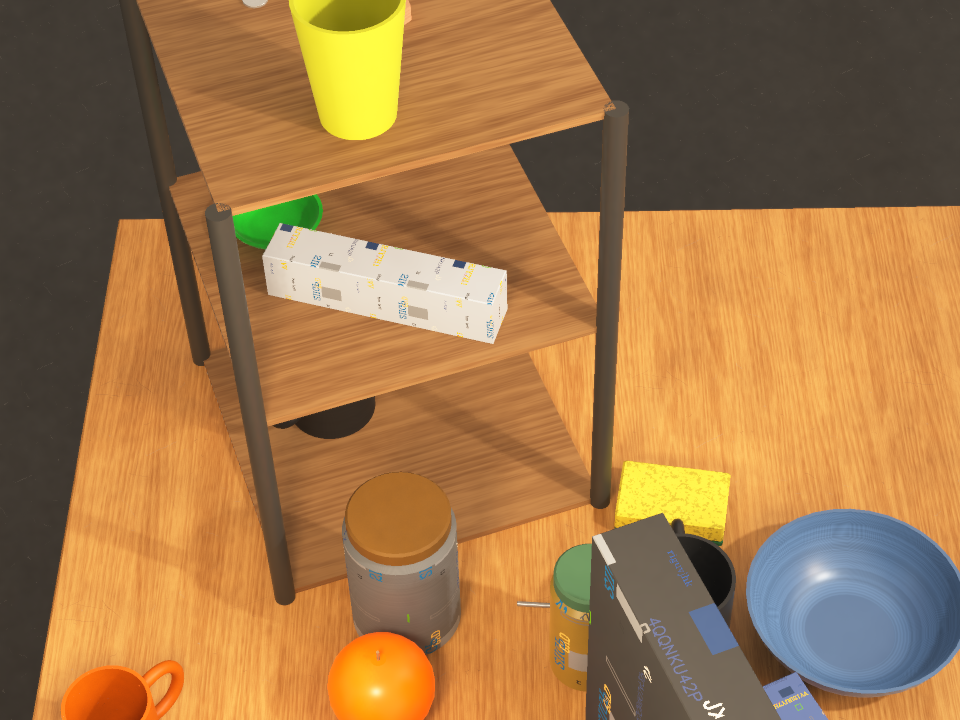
How far back from the lens is the bowl at (855, 602)?
About 1.6 m.
Identify whichever of the mug at (121, 693) and pixel (373, 422) lies farther from the camera.
It would be pixel (373, 422).
distance from camera to the sponge at (674, 497)?
The sponge at (674, 497) sits about 1.6 m away.
Give an estimate of the distance between the box at (386, 282) and the mug at (121, 693).
Estimated: 0.4 m.
At what distance from the camera does the box at (386, 282) appear?
Roughly 1.5 m from the viewpoint.
